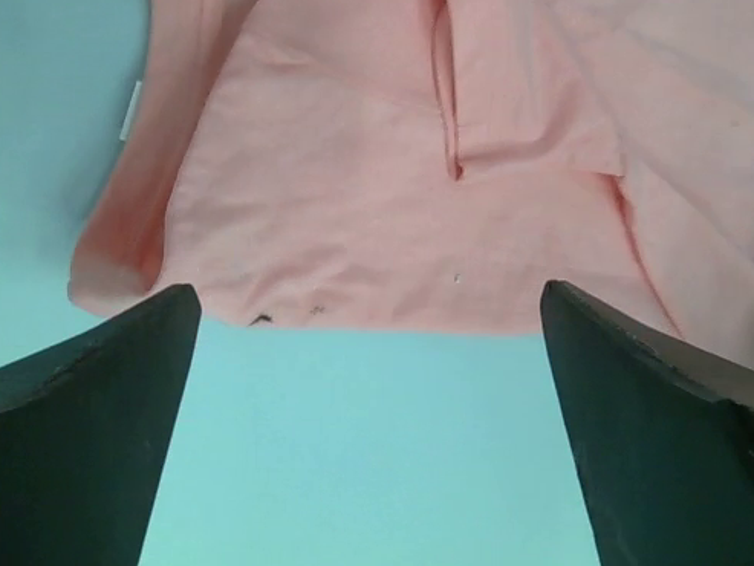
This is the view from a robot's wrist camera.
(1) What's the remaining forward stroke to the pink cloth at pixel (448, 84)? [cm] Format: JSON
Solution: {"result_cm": 15.2}
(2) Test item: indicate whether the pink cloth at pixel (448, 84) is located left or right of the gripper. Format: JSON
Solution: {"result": "right"}
